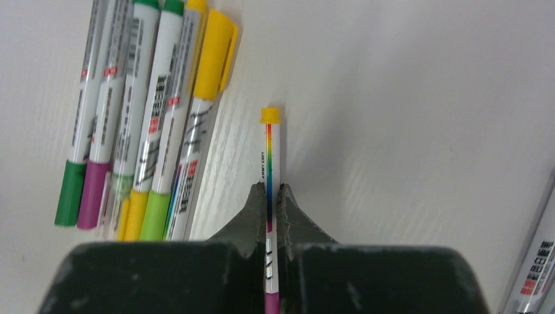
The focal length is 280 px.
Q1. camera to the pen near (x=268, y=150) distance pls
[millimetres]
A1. About 138 mm.

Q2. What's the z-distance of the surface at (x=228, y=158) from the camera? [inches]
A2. 5.9 in from the camera.

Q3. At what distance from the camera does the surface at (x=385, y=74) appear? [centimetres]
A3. I'd say 13.6 cm.

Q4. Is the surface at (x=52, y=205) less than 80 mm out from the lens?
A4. no

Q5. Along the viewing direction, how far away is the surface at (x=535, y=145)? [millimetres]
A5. 134 mm from the camera.

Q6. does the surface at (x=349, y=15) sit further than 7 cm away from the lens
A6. yes

